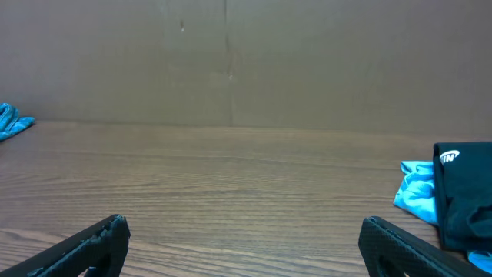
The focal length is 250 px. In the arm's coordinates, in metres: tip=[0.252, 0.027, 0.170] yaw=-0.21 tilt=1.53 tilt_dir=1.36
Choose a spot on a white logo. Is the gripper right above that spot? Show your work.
White logo: pixel (448, 156)
Going straight down, the gripper lands: below the image
Error right in the image: about 0.287 m
Error up in the image: about 0.235 m
Image right, in the arm's axes = (cos(yaw), sin(yaw)) = (cos(-0.21), sin(-0.21)) = (0.978, -0.208)
Image up, in the arm's axes = (-sin(yaw), cos(yaw)) = (0.208, 0.978)
Move = error right * image right + error up * image up = 0.287 * (0.978, -0.208) + 0.235 * (0.208, 0.978) = (0.330, 0.170) m
New position = tip + move = (0.252, 0.027) + (0.330, 0.170) = (0.582, 0.197) m
Length of the move = sqrt(0.330^2 + 0.170^2) = 0.371 m
Lined up (within 0.02 m)? 0.371 >= 0.02, so no
